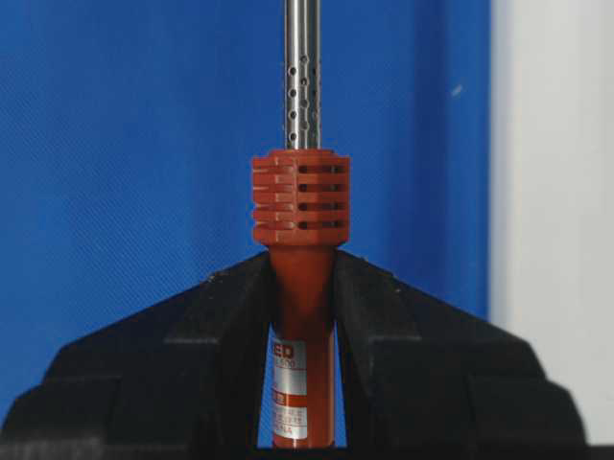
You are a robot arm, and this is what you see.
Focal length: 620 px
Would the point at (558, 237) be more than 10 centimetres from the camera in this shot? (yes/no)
yes
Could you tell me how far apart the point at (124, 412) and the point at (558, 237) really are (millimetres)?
204
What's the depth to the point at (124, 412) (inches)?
2.8
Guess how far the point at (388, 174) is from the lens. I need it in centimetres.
23.1
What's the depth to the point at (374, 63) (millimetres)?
230
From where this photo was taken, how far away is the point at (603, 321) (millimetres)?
238
